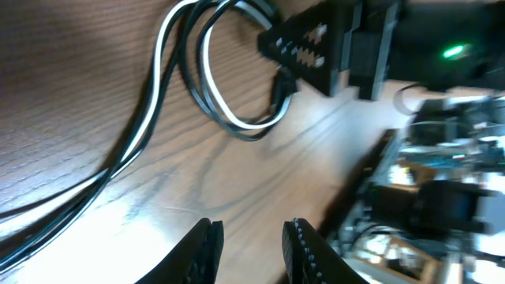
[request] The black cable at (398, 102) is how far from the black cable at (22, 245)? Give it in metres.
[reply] The direct distance between the black cable at (22, 245) and the black cable at (398, 102) works out to 0.67 m.
